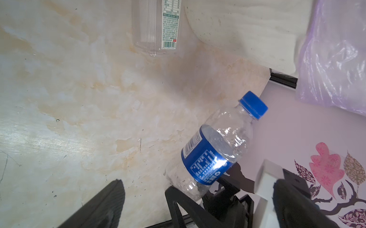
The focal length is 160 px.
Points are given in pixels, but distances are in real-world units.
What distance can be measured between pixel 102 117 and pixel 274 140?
726 millimetres

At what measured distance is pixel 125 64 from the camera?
10.05 inches

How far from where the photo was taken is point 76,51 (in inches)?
8.17

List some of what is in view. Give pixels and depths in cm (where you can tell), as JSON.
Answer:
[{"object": "clear white-labelled bottle", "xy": [157, 12]}, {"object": "blue-labelled bottle", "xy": [213, 154], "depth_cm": 17.0}]

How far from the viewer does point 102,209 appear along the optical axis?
84 mm

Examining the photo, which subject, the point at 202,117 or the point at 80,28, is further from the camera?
the point at 202,117

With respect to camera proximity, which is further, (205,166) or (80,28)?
(80,28)

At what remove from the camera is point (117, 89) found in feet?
0.869

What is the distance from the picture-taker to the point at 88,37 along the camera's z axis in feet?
0.687

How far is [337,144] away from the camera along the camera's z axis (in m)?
0.598

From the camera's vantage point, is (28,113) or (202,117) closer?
(28,113)

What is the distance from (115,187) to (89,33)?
19.4 centimetres

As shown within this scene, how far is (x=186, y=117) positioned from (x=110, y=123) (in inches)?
7.47

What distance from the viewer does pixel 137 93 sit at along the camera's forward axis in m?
0.292

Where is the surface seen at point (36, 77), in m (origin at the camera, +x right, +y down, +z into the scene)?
(-0.167, -0.040, 0.197)

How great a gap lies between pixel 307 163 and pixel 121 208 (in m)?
0.780

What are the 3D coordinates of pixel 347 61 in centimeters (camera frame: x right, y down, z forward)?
(15.5, -4.6, 13.3)

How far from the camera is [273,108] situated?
2.494ft
